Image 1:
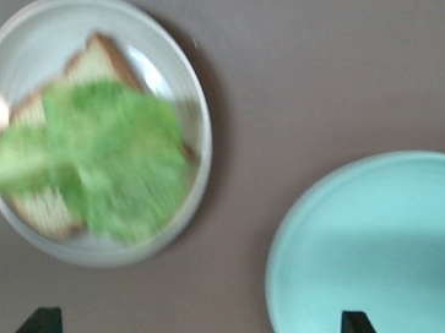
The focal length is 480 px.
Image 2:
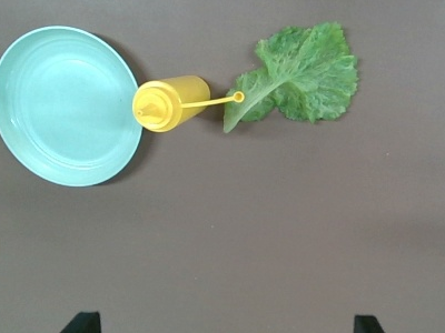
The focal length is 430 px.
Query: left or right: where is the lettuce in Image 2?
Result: right
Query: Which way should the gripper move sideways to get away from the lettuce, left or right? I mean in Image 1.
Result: right
